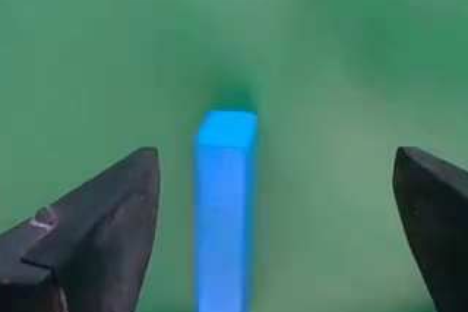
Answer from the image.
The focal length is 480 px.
The gripper tips — how far from the blue bar at (x=223, y=218)? (in mm) -> Approx. 34 millimeters
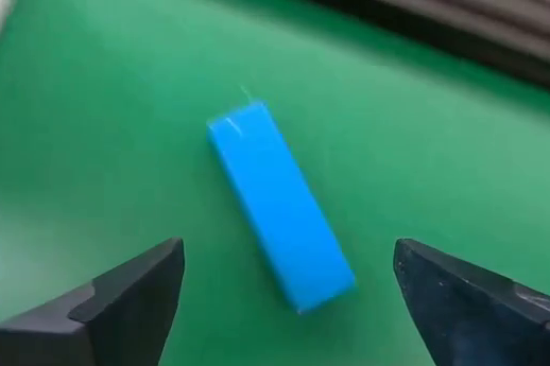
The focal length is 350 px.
The gripper tips — how far from the blue bar? (in mm) -> Approx. 12 millimeters
